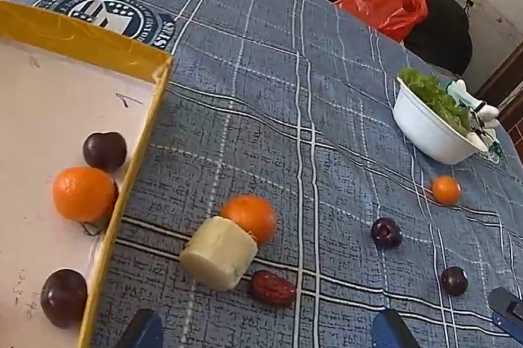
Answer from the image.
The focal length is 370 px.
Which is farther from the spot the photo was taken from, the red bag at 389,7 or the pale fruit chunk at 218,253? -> The red bag is more distant.
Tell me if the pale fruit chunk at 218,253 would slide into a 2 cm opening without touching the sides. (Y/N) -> N.
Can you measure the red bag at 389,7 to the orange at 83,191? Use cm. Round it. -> Looks like 112 cm.
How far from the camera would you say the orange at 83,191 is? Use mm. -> 178 mm from the camera.
